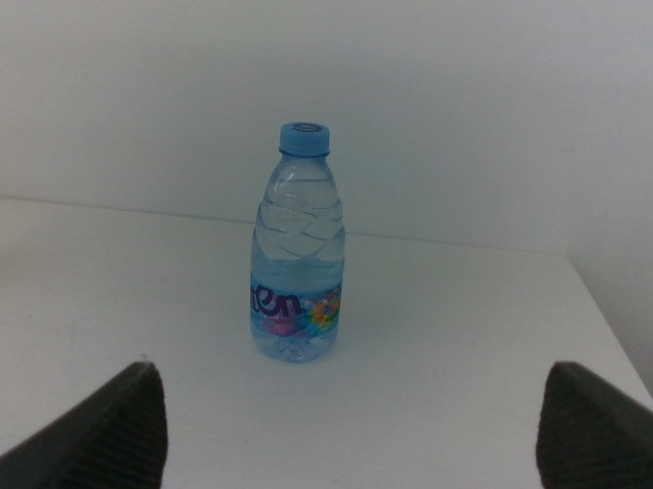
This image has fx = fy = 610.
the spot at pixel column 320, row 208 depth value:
15.7 inches.
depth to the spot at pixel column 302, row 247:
15.8 inches.
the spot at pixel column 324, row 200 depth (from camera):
15.8 inches.
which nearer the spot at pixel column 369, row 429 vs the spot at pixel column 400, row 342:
The spot at pixel column 369, row 429.
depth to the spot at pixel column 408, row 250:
25.3 inches.
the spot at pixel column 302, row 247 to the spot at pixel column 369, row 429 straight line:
4.9 inches.
